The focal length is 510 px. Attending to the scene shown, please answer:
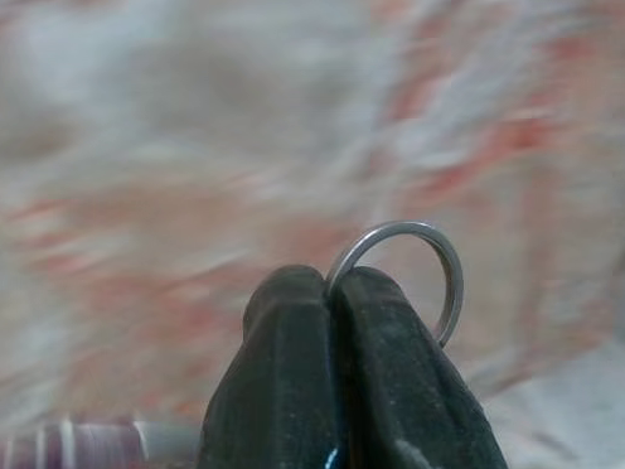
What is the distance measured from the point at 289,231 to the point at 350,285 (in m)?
0.326

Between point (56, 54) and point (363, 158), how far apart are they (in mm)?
224

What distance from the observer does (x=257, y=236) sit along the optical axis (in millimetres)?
399

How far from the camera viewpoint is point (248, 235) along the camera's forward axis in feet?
1.296

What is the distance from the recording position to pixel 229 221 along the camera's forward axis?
381 mm

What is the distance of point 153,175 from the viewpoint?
0.340 m

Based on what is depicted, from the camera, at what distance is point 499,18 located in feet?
1.282

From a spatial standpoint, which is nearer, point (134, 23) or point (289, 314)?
point (289, 314)

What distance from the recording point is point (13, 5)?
26.1 centimetres

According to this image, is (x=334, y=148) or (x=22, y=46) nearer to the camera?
(x=22, y=46)

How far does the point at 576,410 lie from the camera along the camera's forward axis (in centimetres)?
90.3

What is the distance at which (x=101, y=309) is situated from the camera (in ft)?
1.231

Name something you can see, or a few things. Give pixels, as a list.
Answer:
- thin silver metal key ring [434,270]

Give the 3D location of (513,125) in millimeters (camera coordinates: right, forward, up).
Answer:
(174, 453, 95)

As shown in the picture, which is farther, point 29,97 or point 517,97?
point 517,97

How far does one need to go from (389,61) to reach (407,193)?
11.6 cm

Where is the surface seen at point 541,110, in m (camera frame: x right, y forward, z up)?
(0.200, 0.458, 0.108)

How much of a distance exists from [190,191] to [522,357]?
0.597 m
